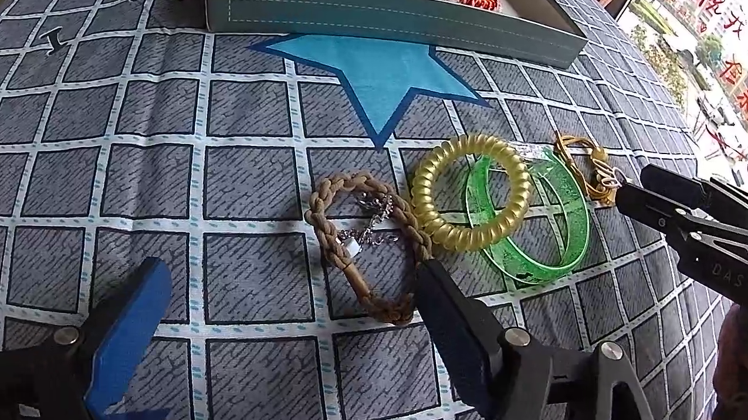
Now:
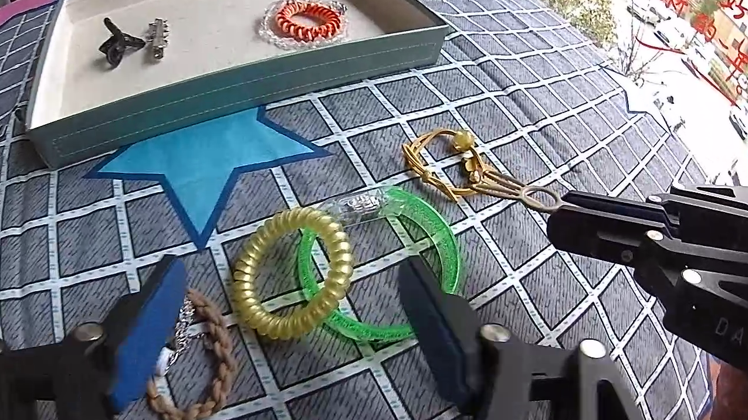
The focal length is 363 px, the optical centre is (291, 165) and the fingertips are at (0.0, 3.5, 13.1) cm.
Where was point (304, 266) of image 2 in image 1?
[477, 192]
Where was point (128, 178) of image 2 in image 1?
[301, 62]
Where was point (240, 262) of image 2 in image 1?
[422, 169]
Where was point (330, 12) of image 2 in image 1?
out of view
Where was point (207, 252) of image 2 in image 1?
[384, 152]
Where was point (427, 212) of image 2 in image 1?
[568, 180]
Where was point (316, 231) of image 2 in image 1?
[499, 159]
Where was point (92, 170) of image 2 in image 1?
[258, 44]
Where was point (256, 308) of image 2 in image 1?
[434, 215]
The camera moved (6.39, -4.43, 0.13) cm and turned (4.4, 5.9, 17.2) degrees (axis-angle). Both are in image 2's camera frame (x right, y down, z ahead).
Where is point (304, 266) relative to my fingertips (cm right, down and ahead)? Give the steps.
In image 1: (477, 192)
Lens distortion: too large to triangulate
Depth by eye ~ 15.5 cm
Right of the camera ~ 0.6 cm
Down from the camera ~ 4.5 cm
Offset = (right, down, depth) - fingertips = (0.6, 4.5, 15.5) - (0.0, 3.5, 13.1) = (0.6, 1.0, 2.4) cm
Between the fingers? no
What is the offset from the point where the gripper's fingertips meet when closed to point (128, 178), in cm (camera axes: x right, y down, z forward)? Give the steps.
In image 1: (301, 62)
Lens distortion: too large to triangulate
Depth by eye ~ 19.0 cm
Right of the camera ~ -9.2 cm
Down from the camera ~ 0.7 cm
Offset = (right, down, depth) - fingertips = (-9.2, 0.7, 19.0) - (0.0, 3.5, 13.1) = (-9.2, -2.8, 5.9) cm
Between the fingers? no
